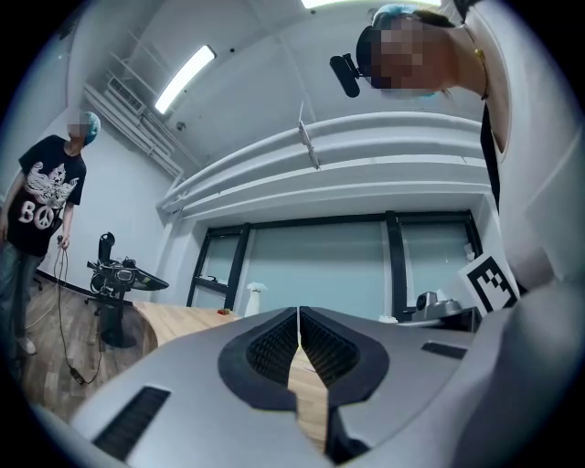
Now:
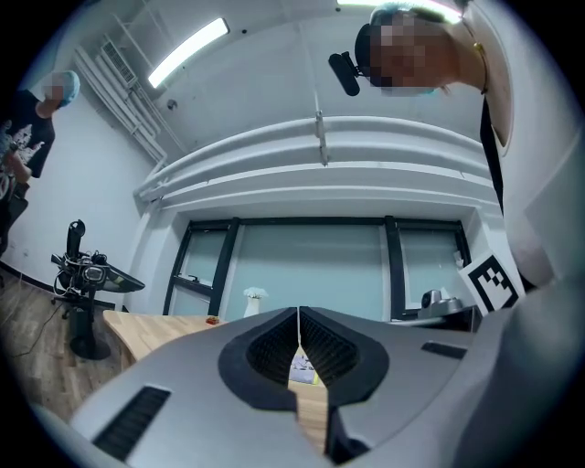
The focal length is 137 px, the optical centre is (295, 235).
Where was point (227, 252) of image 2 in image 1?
[240, 254]
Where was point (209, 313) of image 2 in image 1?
[225, 307]
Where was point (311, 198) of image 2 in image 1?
[308, 201]
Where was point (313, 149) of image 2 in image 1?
[304, 155]
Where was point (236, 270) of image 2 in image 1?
[248, 270]
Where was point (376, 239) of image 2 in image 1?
[378, 235]
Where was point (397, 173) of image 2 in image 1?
[392, 166]
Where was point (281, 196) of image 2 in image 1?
[282, 201]
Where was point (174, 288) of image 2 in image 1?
[195, 287]
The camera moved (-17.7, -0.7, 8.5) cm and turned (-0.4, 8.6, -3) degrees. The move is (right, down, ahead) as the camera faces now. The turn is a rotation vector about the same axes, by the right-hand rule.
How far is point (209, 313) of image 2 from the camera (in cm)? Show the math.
Same point in image 1: (225, 307)
Lens distortion: too large to triangulate
Depth ≈ 114.7 cm
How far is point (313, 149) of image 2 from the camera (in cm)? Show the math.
Same point in image 1: (304, 155)
Lens distortion: too large to triangulate
Depth ≈ 89.6 cm
